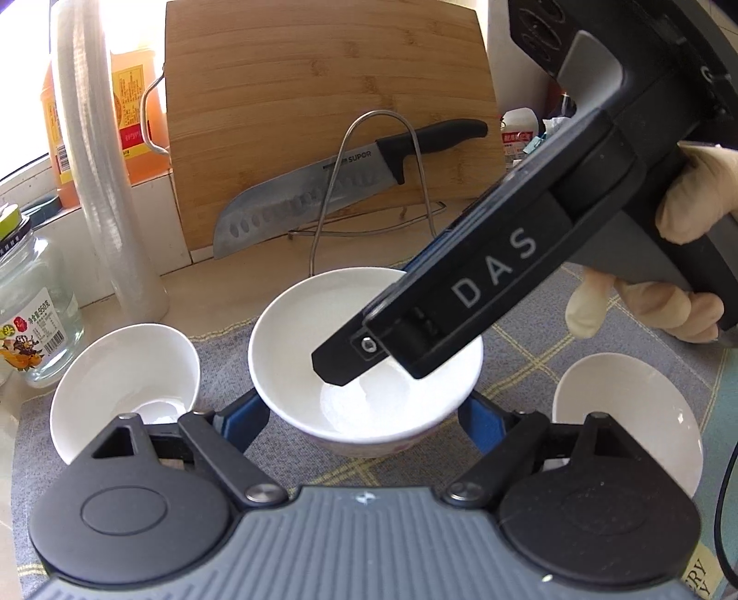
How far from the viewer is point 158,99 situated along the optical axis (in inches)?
9.54

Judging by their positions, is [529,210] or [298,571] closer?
[298,571]

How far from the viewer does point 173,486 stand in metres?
0.055

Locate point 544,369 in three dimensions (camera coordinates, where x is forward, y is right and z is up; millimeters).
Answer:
(236, 137, -46)

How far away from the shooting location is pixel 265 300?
29.8 cm

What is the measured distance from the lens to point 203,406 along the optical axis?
0.676 feet

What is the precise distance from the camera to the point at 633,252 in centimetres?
8.6

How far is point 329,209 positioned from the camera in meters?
0.300

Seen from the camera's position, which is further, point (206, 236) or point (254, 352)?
point (206, 236)

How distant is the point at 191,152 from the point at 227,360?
0.574 feet

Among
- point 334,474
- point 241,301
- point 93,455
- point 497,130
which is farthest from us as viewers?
point 497,130

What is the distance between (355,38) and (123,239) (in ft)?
0.932

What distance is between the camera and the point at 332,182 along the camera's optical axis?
0.926 feet

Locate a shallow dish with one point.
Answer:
(631, 415)

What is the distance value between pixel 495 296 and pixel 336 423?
119 millimetres

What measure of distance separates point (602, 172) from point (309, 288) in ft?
0.536

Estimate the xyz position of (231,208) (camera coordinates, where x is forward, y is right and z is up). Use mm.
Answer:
(262, -111, 84)

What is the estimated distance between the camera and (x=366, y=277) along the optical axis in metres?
0.203
